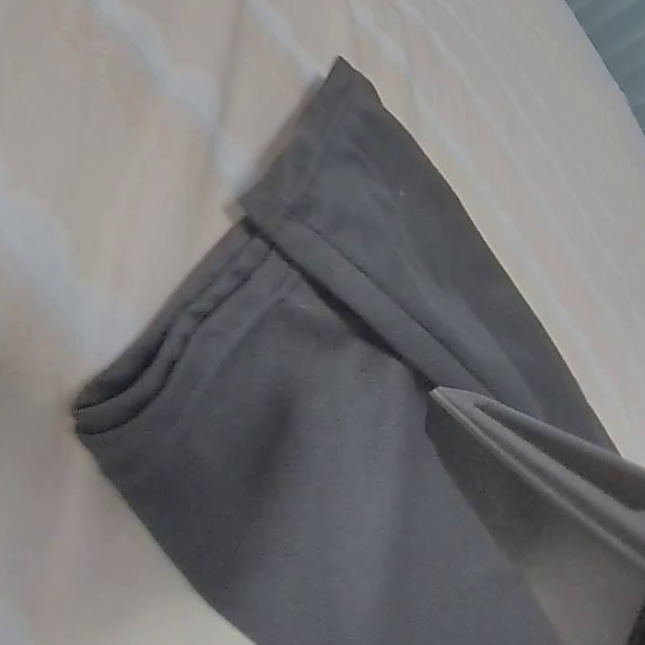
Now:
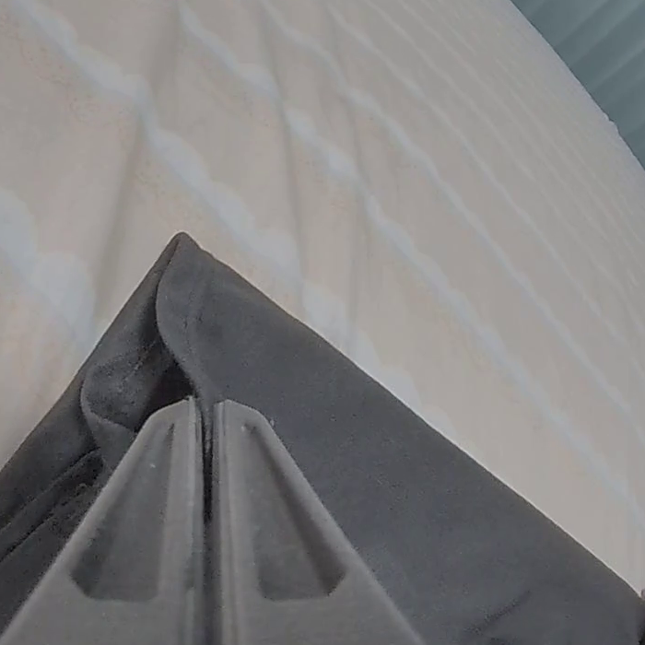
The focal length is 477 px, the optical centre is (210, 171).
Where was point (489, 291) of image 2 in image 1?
[508, 187]
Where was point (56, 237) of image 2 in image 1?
[185, 55]
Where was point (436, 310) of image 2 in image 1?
[467, 187]
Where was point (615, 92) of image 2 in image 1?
[627, 65]
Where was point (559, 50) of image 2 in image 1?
[577, 17]
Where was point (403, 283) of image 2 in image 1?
[442, 158]
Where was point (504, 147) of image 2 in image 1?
[524, 79]
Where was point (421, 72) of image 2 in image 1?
out of view
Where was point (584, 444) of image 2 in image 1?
[581, 340]
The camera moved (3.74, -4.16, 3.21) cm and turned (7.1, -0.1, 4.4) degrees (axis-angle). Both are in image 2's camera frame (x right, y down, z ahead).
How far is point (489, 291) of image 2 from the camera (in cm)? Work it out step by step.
Match in image 1: (508, 187)
Lens distortion: too large to triangulate
Depth by eye ≈ 26.2 cm
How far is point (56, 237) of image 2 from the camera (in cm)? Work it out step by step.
Match in image 1: (185, 55)
Lens distortion: small
Corrected for the turn = (185, 55) rotated by (-7.1, 0.1, -4.4) degrees = (180, 118)
Parallax in x = 180 − 56 = 124 px
Pixels from centre = 180 − 210 = -30 px
Depth = (focal length × move right − pixels from centre × move ahead) / parallax = (477 × 3.74 − (-30) × 3.21) / 124 = (1783.98 − (-96.3)) / 124 = 1880.28 / 124 = 15.2 cm
